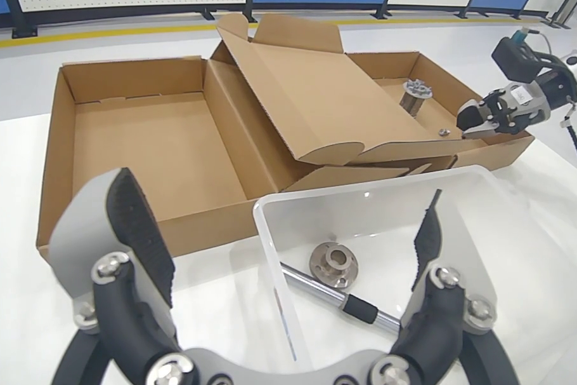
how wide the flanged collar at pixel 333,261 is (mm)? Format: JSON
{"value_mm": 56}

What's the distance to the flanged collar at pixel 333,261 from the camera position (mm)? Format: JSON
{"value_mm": 346}

